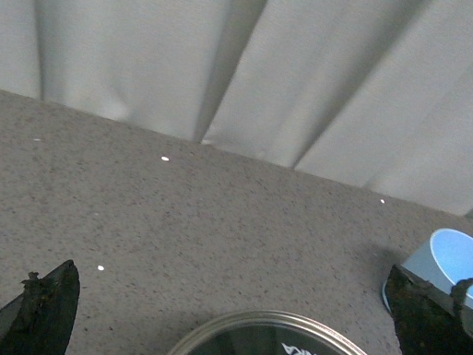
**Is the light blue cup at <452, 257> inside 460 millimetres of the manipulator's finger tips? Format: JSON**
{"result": true}

